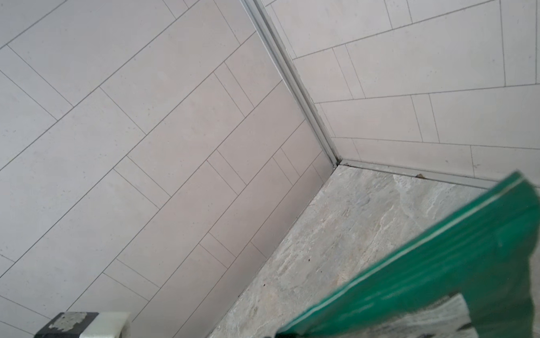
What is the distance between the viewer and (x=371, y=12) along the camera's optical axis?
0.510 m

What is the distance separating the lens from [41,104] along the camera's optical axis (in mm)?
520

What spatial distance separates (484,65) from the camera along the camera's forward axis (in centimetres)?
43.9

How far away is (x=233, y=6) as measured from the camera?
679 millimetres

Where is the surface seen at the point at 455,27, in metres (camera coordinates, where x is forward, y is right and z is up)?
(0.433, 0.289, 0.204)

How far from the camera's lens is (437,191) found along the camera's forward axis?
1.936ft

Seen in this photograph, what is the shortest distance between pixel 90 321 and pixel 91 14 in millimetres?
557

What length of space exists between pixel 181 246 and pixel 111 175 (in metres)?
0.226

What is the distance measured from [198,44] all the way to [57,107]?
1.005 feet

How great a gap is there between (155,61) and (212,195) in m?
0.312

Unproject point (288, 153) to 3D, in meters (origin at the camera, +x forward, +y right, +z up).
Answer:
(0.818, 0.055, 0.039)

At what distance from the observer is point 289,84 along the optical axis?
77.9cm

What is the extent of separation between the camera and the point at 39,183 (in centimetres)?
52.7

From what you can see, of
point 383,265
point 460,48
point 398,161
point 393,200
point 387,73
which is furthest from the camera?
point 398,161

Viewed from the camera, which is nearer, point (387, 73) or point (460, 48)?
point (460, 48)

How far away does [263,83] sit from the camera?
74.7 cm

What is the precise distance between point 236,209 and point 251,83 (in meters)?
0.318

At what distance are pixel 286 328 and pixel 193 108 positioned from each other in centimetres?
63.3

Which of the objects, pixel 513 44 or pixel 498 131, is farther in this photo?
pixel 498 131

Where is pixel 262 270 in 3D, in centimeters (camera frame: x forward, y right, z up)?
(73.3, -2.1, -26.7)

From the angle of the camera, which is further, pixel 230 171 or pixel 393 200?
pixel 230 171

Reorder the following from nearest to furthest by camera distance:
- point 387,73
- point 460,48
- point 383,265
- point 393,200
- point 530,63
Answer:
point 383,265 < point 530,63 < point 460,48 < point 387,73 < point 393,200

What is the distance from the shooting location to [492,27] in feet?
1.314
